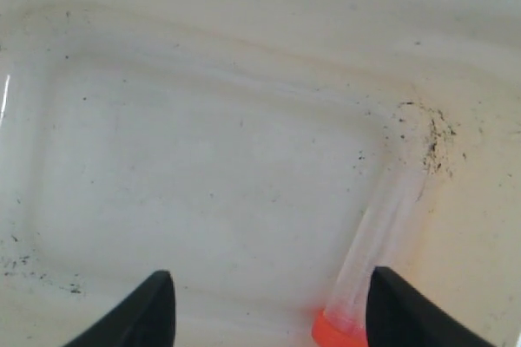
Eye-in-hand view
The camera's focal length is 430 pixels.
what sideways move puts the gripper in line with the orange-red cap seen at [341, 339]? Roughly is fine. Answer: About 0.04 m to the right.
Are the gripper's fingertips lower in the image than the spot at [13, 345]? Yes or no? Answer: No.
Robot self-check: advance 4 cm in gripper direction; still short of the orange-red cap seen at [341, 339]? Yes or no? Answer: Yes
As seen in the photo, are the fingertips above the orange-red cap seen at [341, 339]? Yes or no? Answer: Yes.
